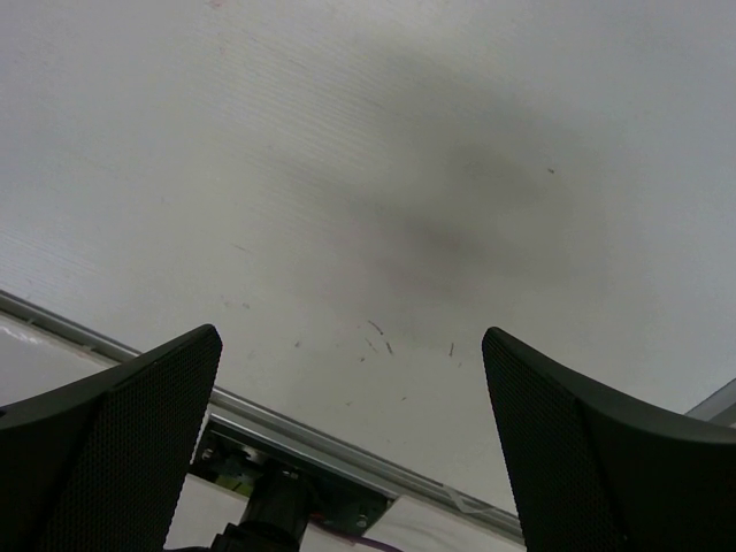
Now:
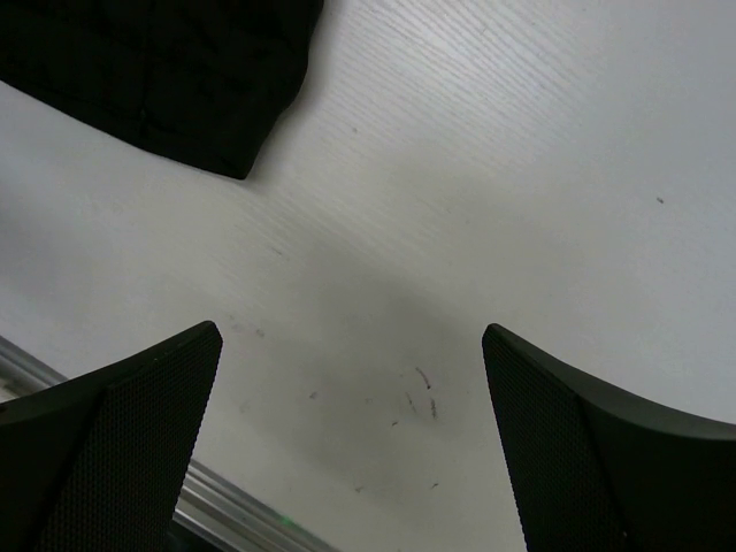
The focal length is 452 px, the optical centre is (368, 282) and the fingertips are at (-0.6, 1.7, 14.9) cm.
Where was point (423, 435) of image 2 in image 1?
[386, 365]
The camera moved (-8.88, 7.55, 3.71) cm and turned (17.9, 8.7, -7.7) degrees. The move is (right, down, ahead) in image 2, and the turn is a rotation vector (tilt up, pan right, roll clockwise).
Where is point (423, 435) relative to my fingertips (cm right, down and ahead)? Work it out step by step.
In image 1: (386, 365)
Lens distortion: small
With the camera's turn undone = (386, 365) rotated by (-17.9, -8.7, 7.7) degrees = (292, 524)
Parallax in x = 292 - 423 = -131 px
Pixels from centre = 292 - 368 = -76 px
Depth = (focal length · move right - pixels from centre · move ahead) / parallax = (452 · (-8.88) - (-76) · 3.71) / (-131) = (-4013.76 - (-281.96)) / (-131) = -3731.8 / (-131) = 28.5 cm
Right of the camera = (x - centre x) · depth / focal length = (423 - 368) · 28.5 / 452 = 3.5 cm
Down from the camera = (y - centre y) · depth / focal length = (435 - 282) · 28.5 / 452 = 9.6 cm
Offset = (right, down, depth) - fingertips = (3.5, 9.6, 28.5) - (-0.6, 1.7, 14.9) = (4.1, 7.9, 13.6) cm
Is that point where the fingertips would close? no
